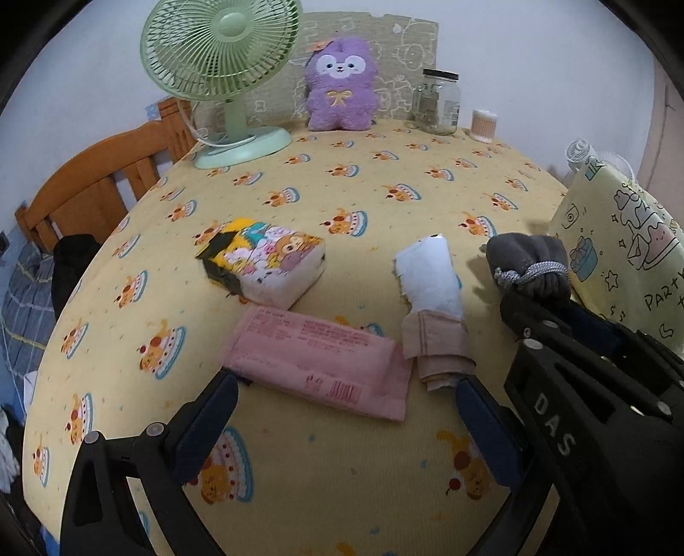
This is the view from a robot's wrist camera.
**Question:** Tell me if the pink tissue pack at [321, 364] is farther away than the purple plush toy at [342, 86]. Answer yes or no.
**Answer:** No.

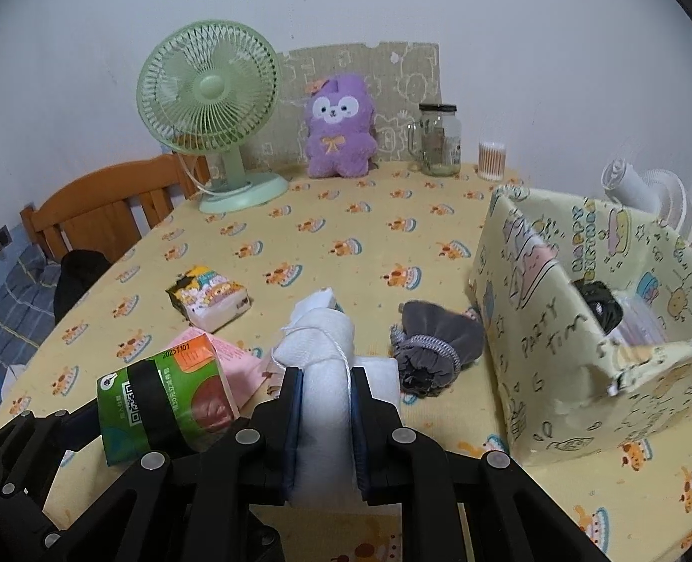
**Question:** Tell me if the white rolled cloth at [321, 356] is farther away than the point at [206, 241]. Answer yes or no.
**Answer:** No.

